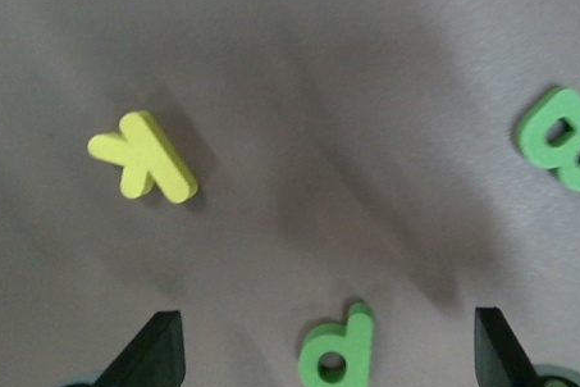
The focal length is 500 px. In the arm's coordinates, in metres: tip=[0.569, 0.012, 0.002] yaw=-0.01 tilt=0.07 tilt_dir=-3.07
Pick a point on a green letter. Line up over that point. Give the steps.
Green letter: at (347, 382)
Where the gripper would land: (332, 309)
Error right in the picture ≈ 0.005 m
Error up in the picture ≈ -0.023 m
Picture right, in the arm's axes = (cos(yaw), sin(yaw)) = (cos(-0.01), sin(-0.01)) = (1.000, -0.010)
Picture up, in the arm's axes = (-sin(yaw), cos(yaw)) = (0.010, 1.000)
Move = error right × picture right + error up × picture up = 0.005 × (1.000, -0.010) + (-0.023) × (0.010, 1.000) = (0.005, -0.023) m
Goal = tip + move = (0.569, 0.012) + (0.005, -0.023) = (0.574, -0.011) m
Distance to move = √(0.005² + (-0.023)²) = 0.024 m
Lined up before the move (within 0.02 m)? 0.024 ≥ 0.02, so no
